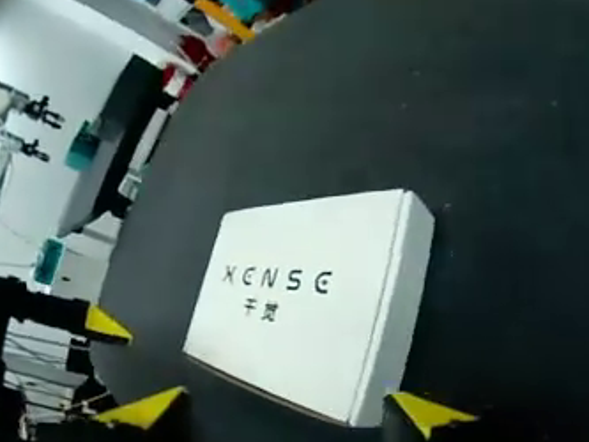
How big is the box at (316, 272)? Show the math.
True size ≈ 14.5 cm
Opposite edges: (282, 401), (337, 197)
Apparent size = √((337 - 282)² + (401 - 197)²) = 211 px
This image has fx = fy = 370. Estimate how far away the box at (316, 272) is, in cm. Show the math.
Depth = focal length · true size / apparent size = 370 · 14.5 / 211 = 25.4 cm
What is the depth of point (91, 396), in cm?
155.0
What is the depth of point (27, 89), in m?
2.443
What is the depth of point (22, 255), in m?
2.515
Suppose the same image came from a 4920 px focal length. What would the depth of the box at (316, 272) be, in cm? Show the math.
Depth = focal length · true size / apparent size = 4920 · 14.5 / 211 = 338.1 cm
